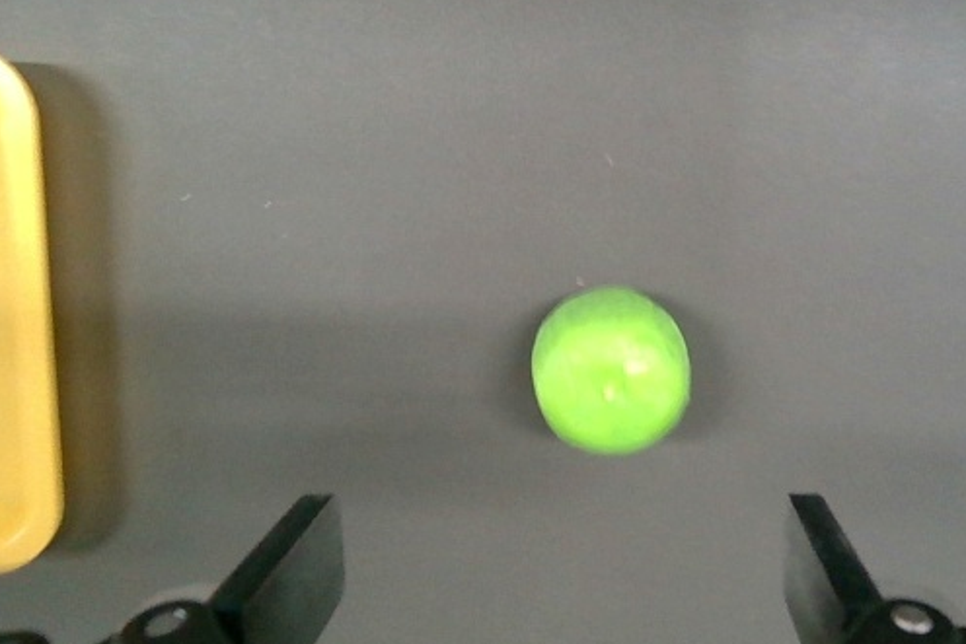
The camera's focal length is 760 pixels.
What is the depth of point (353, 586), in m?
0.412
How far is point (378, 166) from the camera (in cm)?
37.9
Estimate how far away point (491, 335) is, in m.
0.390
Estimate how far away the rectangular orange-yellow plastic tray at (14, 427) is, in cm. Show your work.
Real size: about 24.6 cm
Opposite edges: (15, 72), (15, 567)
Apparent size = 567 - 72 = 495 px
Distance from the camera = focal length * real size / apparent size = 760 * 24.6 / 495 = 37.8 cm
